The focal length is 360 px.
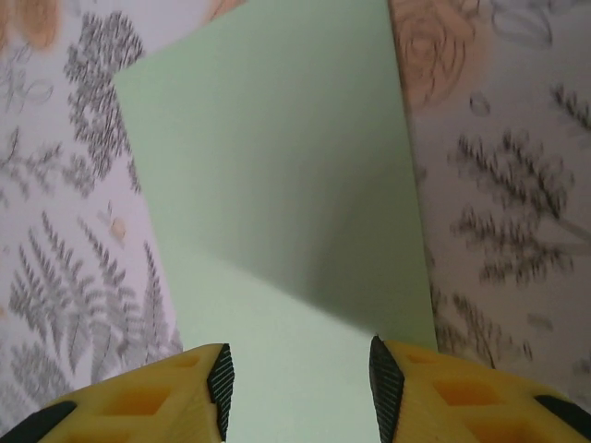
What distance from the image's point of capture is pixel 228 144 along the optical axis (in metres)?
0.111

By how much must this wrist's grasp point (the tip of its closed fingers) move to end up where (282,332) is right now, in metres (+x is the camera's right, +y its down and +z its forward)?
(-0.007, 0.001, 0.026)

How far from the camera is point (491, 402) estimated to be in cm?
6.5

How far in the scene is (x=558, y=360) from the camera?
0.081m

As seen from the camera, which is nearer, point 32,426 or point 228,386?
point 32,426

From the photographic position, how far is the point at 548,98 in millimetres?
71

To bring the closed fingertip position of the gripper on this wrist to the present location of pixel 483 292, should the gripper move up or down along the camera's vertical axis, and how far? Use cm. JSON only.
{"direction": "up", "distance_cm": 1.9}

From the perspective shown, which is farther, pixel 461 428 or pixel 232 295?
pixel 232 295

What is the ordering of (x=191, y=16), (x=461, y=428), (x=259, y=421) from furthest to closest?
(x=259, y=421) > (x=191, y=16) > (x=461, y=428)

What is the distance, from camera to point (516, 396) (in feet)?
0.205

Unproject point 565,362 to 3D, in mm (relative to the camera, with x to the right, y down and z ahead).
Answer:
(61, 32, 81)

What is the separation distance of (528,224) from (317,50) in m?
0.065

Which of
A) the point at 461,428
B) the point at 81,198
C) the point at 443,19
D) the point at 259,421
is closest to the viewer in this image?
the point at 461,428

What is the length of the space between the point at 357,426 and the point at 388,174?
0.080 meters

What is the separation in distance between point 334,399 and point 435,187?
7.4 centimetres

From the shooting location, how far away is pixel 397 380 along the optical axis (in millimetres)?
72

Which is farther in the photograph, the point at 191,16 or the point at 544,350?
the point at 191,16

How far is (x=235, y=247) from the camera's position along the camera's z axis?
0.119 m

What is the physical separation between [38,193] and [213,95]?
11.9 cm

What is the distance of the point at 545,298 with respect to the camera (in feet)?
0.262

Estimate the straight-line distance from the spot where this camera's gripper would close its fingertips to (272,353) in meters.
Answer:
0.033

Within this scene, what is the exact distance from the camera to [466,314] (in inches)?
3.50

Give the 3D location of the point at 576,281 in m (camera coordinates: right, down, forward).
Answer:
(0.060, 0.013, 0.076)

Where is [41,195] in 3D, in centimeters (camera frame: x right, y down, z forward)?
(-12.3, -1.2, 17.0)

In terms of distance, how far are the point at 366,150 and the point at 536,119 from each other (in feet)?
0.121

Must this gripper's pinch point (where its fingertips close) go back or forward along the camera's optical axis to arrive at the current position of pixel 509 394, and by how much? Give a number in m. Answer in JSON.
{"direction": "back", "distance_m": 0.030}

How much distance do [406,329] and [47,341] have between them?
0.207 m
